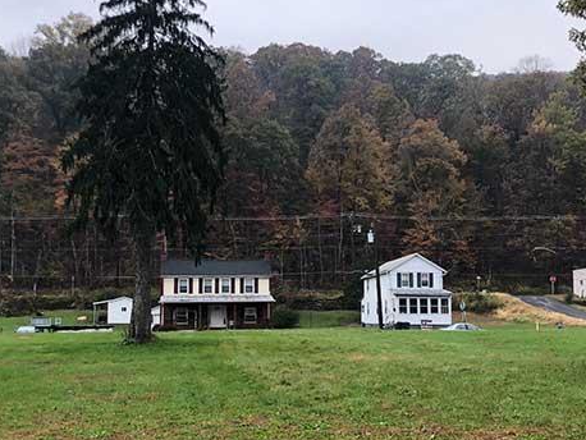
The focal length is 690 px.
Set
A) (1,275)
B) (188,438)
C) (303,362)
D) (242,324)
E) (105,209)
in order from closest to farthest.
(188,438) < (303,362) < (105,209) < (242,324) < (1,275)

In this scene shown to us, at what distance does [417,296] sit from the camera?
57763mm

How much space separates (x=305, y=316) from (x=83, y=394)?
5062 centimetres

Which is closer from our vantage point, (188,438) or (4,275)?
(188,438)

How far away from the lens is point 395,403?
36.4 ft

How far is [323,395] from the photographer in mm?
12027

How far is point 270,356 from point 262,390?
6.99 m

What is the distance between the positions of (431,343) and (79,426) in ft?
53.4

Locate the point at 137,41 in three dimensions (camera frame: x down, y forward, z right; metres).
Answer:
(-6.40, 25.55, -5.60)

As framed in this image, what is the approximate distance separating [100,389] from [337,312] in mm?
53242

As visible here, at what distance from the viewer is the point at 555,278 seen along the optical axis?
77873 millimetres

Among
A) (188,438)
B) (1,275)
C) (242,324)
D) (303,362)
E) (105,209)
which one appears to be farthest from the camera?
(1,275)

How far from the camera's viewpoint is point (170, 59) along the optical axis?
25.4 m

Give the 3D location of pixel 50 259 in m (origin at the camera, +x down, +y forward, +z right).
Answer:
(4.47, 78.27, -27.36)

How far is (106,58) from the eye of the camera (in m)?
25.3

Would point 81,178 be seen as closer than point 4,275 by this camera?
Yes

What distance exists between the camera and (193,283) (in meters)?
58.1

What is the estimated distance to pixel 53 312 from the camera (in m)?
67.0

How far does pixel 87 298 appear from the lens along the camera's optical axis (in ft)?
231

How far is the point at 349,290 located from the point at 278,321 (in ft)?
36.7

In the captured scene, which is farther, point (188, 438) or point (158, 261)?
point (158, 261)

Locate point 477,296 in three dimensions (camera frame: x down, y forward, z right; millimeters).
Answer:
(7477, 66793, 18150)

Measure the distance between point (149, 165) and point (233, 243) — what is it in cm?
5600
